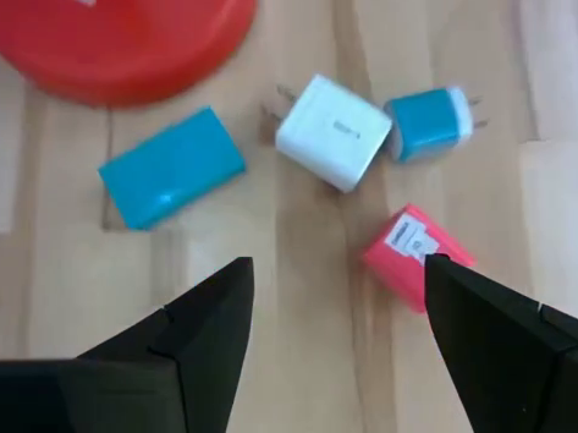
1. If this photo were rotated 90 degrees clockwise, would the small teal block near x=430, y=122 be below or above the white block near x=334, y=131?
below
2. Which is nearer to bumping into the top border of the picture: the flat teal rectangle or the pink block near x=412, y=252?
the flat teal rectangle
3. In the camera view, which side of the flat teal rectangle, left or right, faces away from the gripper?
left
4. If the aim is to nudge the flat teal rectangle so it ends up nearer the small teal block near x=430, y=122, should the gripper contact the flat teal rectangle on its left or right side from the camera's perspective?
left
